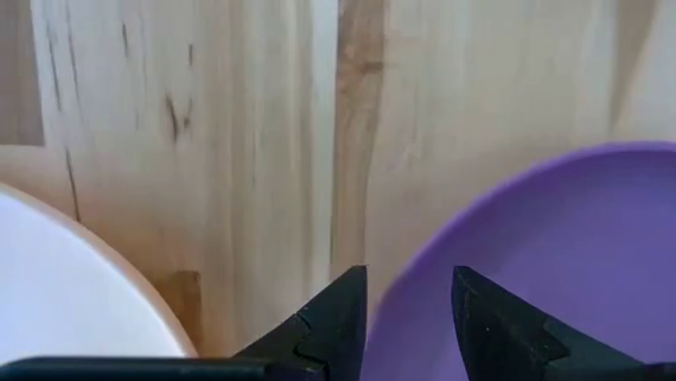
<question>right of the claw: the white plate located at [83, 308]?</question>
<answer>no</answer>
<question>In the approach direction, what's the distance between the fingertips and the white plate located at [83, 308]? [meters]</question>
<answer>~0.008 meters</answer>
